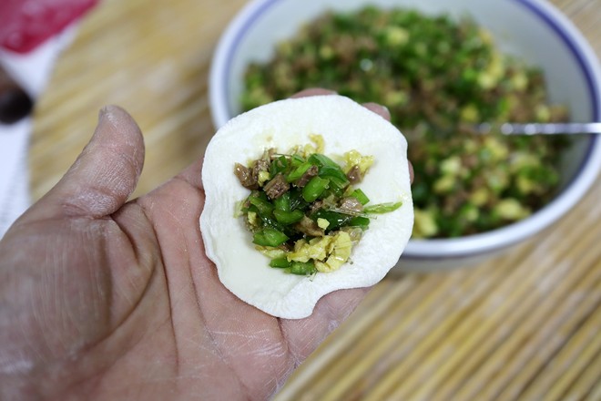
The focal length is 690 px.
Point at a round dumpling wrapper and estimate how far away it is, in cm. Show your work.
Location: (284, 137)
Edge pixels: (226, 286), (377, 115)
Apparent size = sqrt((377 - 226)**2 + (286 - 115)**2) = 228 px
Actual size ~ 8.8 cm
Depth = focal length * actual size / apparent size = 690 * 8.8 / 228 = 26.6 cm
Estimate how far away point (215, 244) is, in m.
0.260
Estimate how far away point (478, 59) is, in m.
0.407
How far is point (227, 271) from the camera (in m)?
0.257
